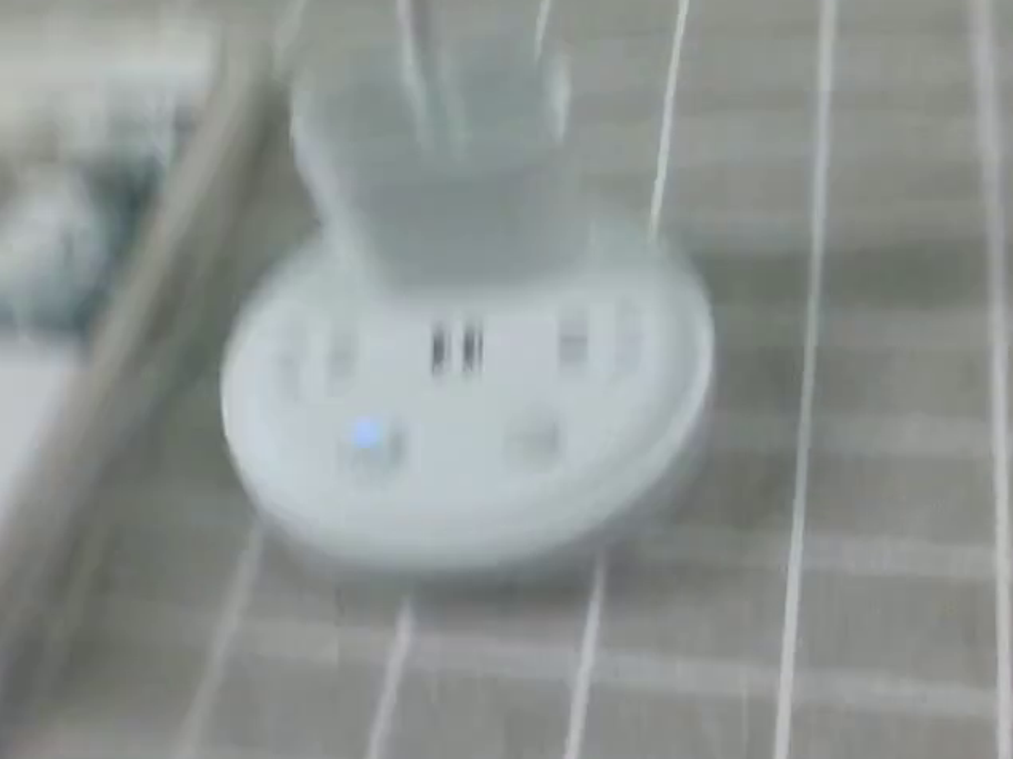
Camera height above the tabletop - 31.9 centimeters.
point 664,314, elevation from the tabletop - 3.0 centimeters.
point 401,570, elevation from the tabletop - 1.9 centimeters.
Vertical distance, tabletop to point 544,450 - 3.0 centimeters.
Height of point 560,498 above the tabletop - 2.8 centimeters.
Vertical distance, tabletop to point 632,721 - 0.0 centimeters.
